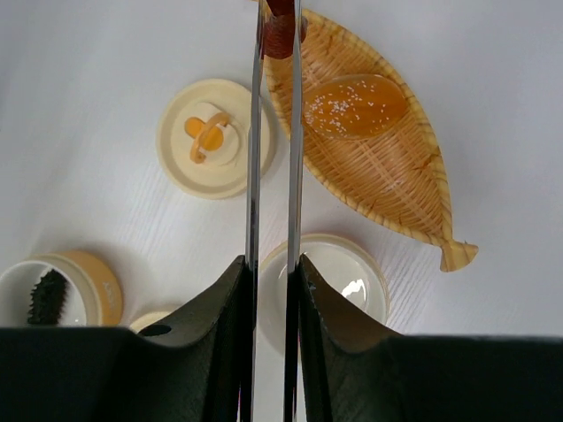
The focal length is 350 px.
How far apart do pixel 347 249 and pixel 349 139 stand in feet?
0.314

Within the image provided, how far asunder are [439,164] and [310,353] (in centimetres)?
23.6

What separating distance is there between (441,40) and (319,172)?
16.3 centimetres

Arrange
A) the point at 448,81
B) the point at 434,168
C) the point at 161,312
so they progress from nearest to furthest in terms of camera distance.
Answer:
1. the point at 434,168
2. the point at 448,81
3. the point at 161,312

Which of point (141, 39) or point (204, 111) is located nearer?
point (204, 111)

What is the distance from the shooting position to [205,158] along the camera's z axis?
1.099ft

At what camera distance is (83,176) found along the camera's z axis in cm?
37.5

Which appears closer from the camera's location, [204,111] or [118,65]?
[204,111]

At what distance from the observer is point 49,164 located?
38.1 cm

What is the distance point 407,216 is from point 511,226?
98mm

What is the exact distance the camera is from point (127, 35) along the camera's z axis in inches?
14.20

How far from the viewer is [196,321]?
0.262 feet

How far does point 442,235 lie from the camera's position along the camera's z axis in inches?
10.88

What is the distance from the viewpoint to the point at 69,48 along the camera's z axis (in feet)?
1.220

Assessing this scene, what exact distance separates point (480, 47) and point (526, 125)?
80mm

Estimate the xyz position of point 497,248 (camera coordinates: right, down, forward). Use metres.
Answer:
(0.195, 0.033, 0.309)

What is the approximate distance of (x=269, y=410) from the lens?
35.0cm

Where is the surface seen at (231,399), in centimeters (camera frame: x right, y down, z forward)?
(-1.4, 5.2, 9.4)

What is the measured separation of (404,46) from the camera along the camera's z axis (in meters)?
0.316

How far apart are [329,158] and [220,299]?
245 millimetres

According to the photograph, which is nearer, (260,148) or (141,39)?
(260,148)

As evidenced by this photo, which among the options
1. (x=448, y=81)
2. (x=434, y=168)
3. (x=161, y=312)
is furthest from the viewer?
(x=161, y=312)

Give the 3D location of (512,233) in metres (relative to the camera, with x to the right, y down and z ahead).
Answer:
(0.207, 0.020, 0.307)
